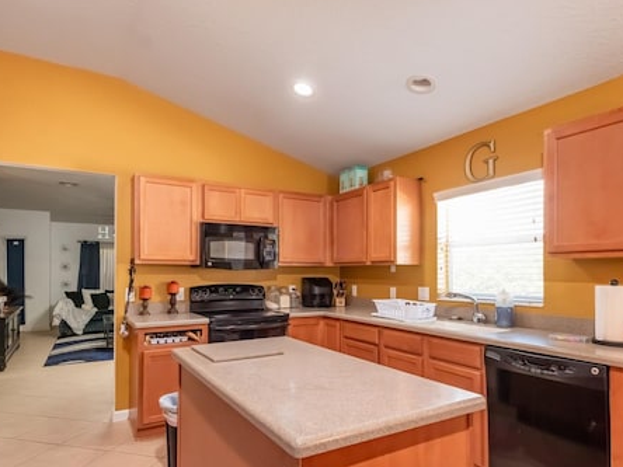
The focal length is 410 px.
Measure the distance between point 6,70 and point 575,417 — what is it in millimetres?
4484

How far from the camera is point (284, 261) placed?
163 inches

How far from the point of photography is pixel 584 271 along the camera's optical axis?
2.57m

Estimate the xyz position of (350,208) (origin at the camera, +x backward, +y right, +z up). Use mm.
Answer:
(-4227, 392, 254)

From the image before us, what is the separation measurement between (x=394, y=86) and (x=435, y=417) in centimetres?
238

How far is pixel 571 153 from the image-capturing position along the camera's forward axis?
2.39m

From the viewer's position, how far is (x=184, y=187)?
3.61 metres

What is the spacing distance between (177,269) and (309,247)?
4.46 ft

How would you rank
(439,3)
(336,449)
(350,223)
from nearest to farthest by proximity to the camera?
(336,449)
(439,3)
(350,223)

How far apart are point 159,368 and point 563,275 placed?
9.54 ft

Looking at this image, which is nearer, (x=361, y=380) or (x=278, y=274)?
(x=361, y=380)

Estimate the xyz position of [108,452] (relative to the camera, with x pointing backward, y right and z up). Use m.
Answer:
(-2.80, -1.47, -1.58)

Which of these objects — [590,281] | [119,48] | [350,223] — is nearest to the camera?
[590,281]

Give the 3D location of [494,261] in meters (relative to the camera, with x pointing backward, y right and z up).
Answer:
(-3.17, 1.40, -0.22)

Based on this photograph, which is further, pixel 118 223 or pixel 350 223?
pixel 350 223

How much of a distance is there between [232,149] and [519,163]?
2.61 metres

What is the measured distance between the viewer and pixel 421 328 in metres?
2.83

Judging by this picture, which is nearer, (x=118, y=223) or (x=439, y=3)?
(x=439, y=3)

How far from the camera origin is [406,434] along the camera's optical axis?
1.12 metres

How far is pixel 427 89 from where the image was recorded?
287 centimetres

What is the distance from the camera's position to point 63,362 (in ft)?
17.4

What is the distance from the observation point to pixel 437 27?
2.29 m

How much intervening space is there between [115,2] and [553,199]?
115 inches
